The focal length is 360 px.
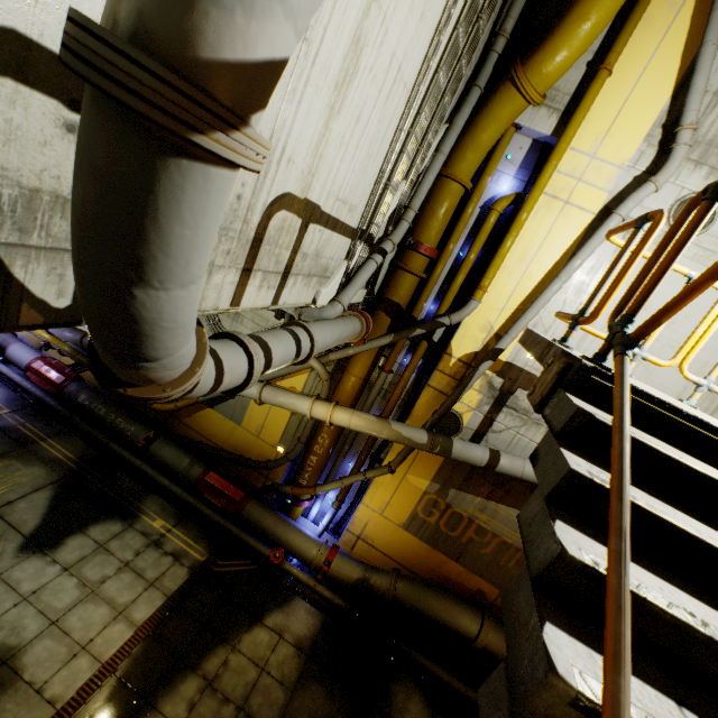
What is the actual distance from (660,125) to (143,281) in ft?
31.7

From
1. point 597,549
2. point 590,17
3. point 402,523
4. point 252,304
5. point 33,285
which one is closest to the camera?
point 597,549

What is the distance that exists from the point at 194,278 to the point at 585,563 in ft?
6.87

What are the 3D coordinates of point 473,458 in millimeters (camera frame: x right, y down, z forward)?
(2540, 2193, 7930)

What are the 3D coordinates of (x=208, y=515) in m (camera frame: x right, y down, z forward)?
(-4.14, 4.29, 9.84)

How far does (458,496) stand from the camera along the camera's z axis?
9.47 meters

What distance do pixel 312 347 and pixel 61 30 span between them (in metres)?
3.68

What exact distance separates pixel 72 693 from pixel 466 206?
38.7ft

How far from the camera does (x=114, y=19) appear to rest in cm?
101

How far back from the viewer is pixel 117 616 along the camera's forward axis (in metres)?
7.15

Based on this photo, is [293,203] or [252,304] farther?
[252,304]

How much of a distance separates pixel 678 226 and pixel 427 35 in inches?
170

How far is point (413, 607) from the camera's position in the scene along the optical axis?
8977mm

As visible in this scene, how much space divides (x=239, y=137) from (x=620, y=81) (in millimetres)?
9320

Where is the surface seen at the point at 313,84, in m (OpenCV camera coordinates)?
(-0.41, -2.48, 3.25)

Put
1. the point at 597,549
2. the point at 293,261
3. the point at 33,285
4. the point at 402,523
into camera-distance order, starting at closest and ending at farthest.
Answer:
the point at 597,549
the point at 33,285
the point at 293,261
the point at 402,523

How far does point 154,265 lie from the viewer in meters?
1.37

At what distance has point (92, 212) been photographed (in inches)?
48.7

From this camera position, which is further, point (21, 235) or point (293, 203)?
point (293, 203)

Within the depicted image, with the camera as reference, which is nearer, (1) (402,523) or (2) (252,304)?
(2) (252,304)

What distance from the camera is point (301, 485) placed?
10508 millimetres

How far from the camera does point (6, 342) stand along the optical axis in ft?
38.7

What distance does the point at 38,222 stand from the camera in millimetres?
1867
